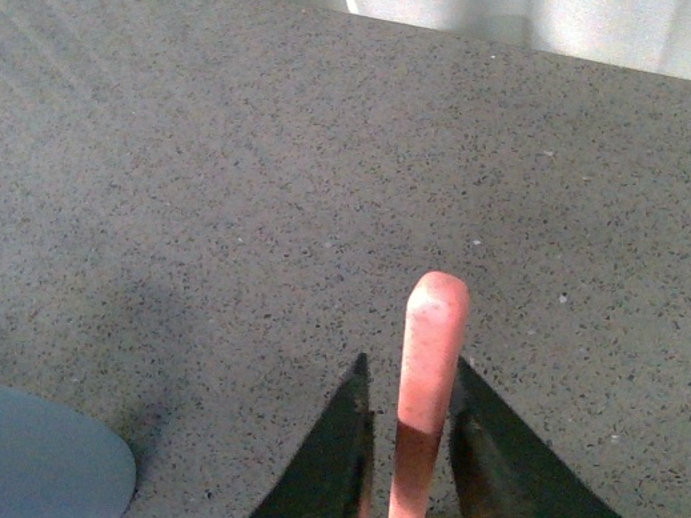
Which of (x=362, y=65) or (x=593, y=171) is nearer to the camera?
(x=593, y=171)

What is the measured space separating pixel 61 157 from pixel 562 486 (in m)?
0.442

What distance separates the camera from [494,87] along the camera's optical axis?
1.082ft

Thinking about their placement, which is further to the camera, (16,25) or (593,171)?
(16,25)

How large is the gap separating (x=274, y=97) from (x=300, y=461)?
1.121 ft

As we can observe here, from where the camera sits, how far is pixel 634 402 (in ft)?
0.777

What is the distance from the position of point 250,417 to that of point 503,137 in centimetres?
21.5

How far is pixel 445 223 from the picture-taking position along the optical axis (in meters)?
0.300

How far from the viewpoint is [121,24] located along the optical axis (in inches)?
18.48

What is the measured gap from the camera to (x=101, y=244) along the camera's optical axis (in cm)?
36.5

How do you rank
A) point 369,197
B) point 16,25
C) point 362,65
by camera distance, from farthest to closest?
1. point 16,25
2. point 362,65
3. point 369,197

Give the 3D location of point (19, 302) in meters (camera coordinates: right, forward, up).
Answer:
(-0.223, 0.363, -0.030)

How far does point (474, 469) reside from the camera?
0.078 metres

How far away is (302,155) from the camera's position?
349 millimetres

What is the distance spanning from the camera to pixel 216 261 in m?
0.332

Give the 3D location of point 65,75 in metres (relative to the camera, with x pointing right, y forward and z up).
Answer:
(-0.244, 0.460, 0.161)

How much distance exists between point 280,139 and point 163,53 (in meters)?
0.157

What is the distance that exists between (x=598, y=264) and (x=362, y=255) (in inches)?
4.92

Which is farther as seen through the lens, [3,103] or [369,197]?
[3,103]

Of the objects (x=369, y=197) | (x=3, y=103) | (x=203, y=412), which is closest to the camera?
(x=203, y=412)

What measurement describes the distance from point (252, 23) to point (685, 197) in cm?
33.2

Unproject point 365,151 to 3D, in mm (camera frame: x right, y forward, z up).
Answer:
(13, 336, 69)

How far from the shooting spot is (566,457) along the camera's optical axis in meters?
0.235
